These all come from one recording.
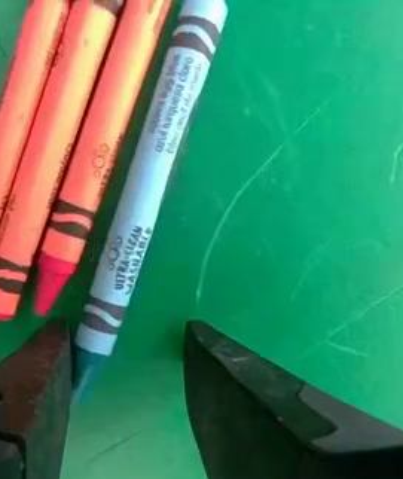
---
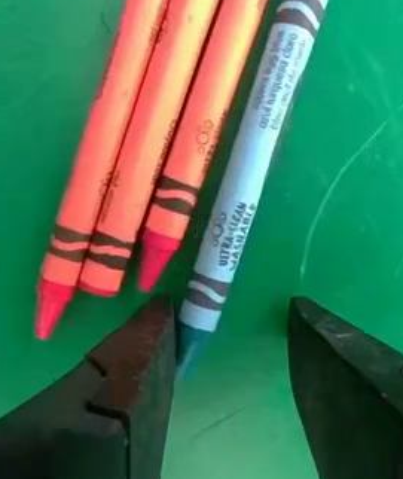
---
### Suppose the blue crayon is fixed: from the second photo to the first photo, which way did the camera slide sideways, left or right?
right

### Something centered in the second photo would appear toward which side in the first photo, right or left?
left

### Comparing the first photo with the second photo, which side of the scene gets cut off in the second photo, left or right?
right

